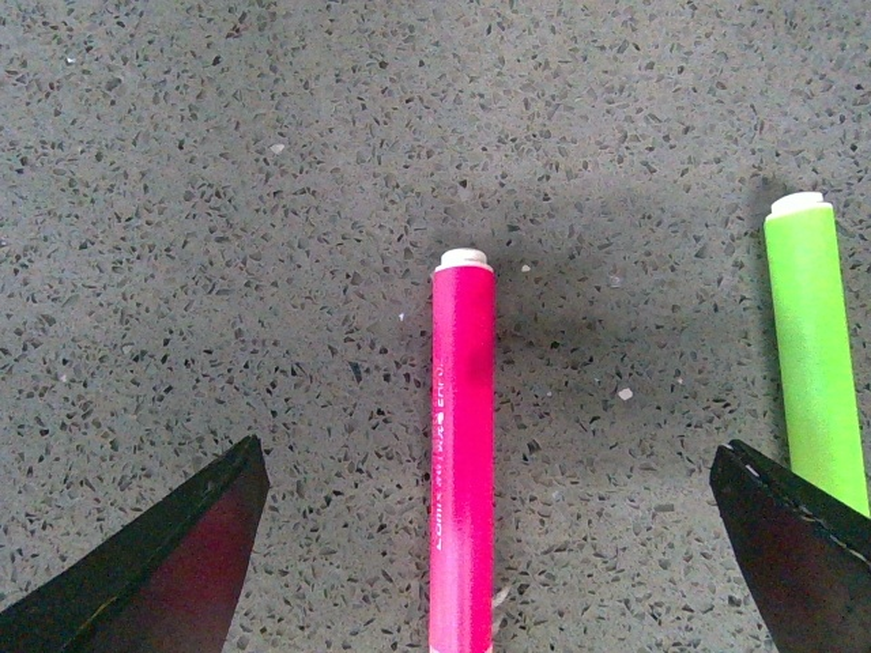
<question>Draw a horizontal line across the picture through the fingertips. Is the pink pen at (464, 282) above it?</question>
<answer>yes</answer>
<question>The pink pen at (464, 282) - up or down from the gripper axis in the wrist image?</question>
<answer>up</answer>
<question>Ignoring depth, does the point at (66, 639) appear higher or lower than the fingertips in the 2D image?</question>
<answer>lower</answer>
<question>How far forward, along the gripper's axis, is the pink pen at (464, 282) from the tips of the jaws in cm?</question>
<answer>4.3 cm</answer>
